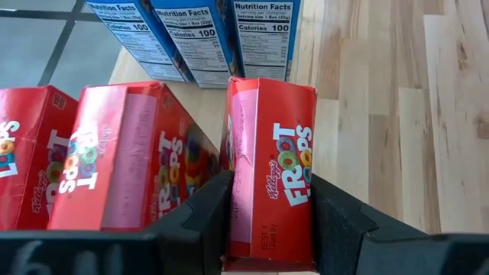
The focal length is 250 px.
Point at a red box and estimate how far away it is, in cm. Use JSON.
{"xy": [270, 109], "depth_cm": 9.2}
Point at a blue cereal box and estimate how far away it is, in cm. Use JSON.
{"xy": [126, 15], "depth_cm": 16.8}
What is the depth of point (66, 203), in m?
0.093
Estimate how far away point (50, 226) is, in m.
0.092
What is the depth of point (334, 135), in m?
0.369
